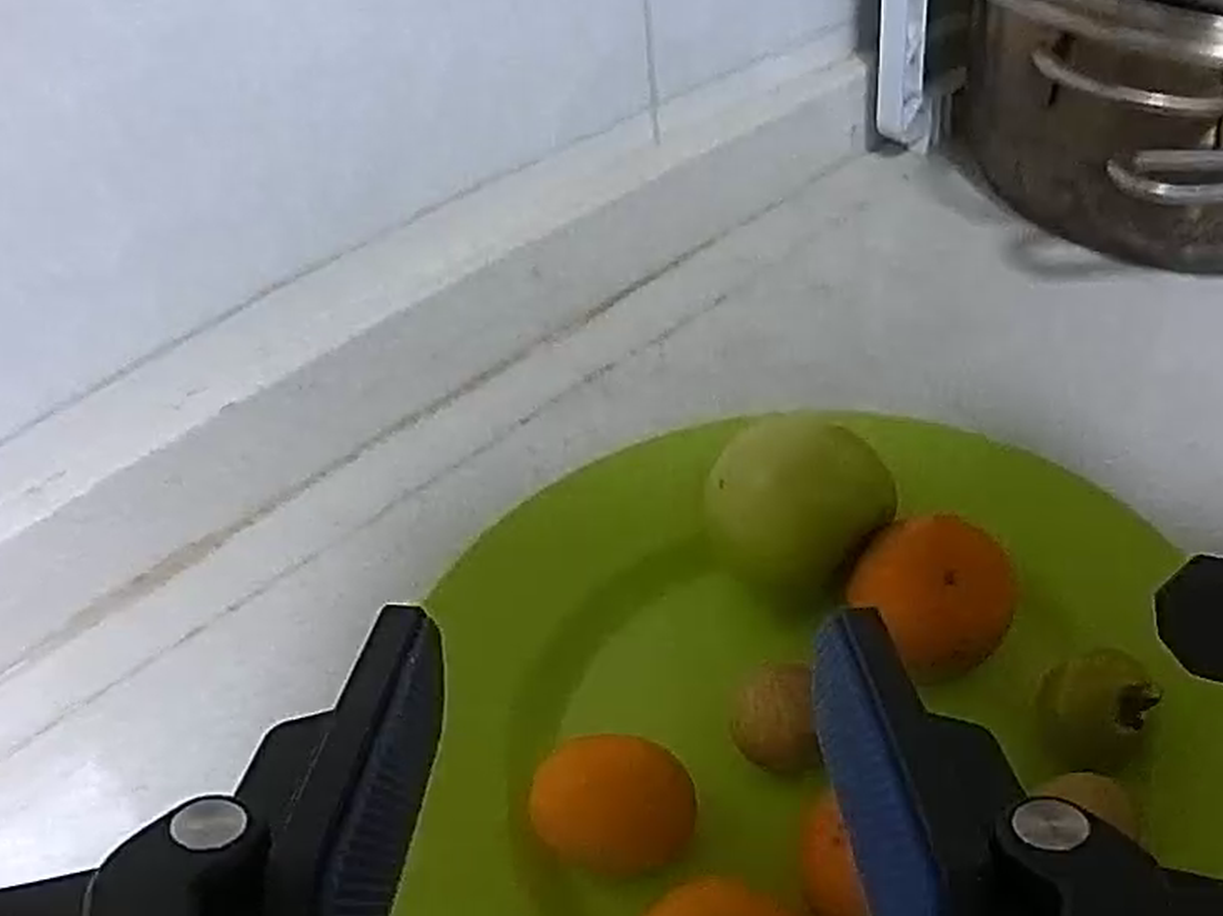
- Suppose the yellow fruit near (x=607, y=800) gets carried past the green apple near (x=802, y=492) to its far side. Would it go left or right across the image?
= right
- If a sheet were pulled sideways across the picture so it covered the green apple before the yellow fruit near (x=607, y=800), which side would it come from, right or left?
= right
